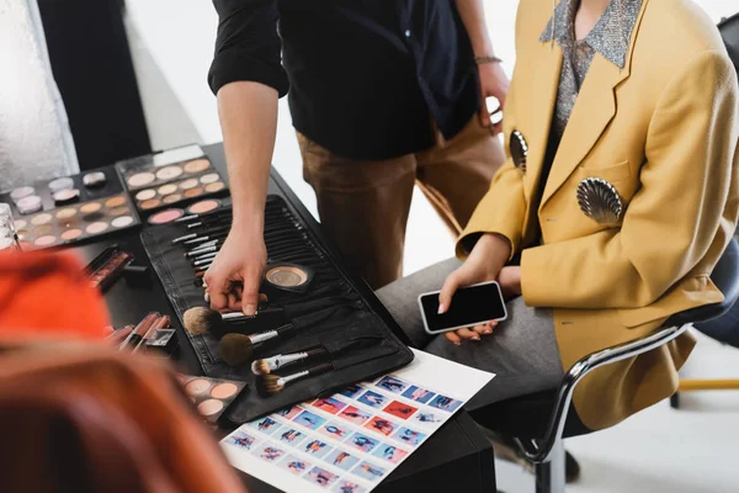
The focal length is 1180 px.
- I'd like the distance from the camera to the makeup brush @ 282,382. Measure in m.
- Approx. 1.8 m.
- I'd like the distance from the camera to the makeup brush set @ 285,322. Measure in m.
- Approx. 1.9 m.
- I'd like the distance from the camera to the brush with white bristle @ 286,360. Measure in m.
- Approx. 1.8 m.
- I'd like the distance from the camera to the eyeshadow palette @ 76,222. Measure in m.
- Approx. 2.4 m.
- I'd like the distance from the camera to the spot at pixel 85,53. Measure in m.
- Approx. 2.8 m.
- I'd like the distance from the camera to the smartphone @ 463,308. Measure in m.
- Approx. 2.1 m.
